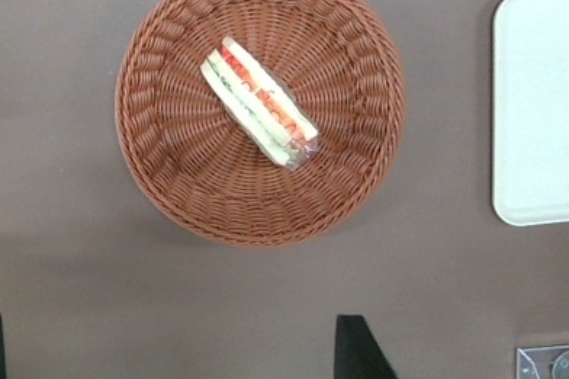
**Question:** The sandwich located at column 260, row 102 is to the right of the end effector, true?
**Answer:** yes

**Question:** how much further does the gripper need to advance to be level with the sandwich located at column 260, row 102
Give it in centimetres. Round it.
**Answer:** Around 38 centimetres to go.

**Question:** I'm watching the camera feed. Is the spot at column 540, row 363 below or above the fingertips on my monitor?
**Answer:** The spot at column 540, row 363 appears below the fingertips in the frame.

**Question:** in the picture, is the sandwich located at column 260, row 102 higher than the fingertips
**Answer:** Yes.

